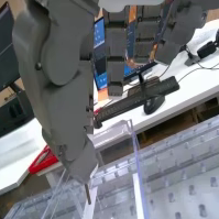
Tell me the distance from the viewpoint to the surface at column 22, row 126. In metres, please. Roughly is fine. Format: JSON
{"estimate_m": 0.92}

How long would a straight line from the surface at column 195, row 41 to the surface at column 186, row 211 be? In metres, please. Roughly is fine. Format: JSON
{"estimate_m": 0.92}

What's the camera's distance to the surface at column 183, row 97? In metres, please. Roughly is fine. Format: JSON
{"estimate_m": 0.57}

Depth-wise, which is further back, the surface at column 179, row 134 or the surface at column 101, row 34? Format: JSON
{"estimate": "surface at column 101, row 34"}

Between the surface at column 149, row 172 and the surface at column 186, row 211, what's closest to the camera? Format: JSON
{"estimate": "surface at column 186, row 211"}

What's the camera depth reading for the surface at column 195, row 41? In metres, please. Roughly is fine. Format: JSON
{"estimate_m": 0.89}

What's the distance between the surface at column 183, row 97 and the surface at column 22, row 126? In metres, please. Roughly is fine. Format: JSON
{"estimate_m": 0.90}

